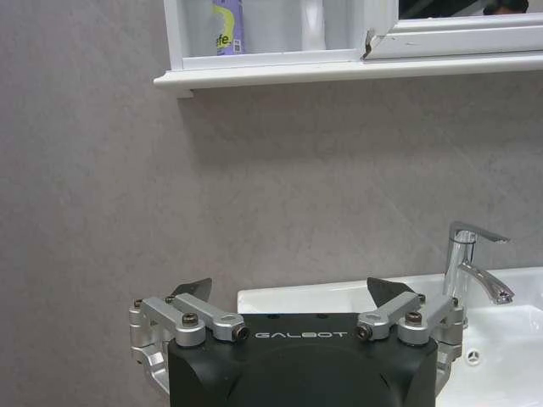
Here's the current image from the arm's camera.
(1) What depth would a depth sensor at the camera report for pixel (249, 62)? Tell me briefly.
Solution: The scene depth at pixel (249, 62) is 47.7 centimetres.
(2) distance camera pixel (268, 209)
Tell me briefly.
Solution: The z-distance from the camera to pixel (268, 209) is 62.3 centimetres.
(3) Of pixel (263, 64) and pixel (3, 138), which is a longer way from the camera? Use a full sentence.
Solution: Given pixel (263, 64) and pixel (3, 138), the farther one from the lens is pixel (3, 138).
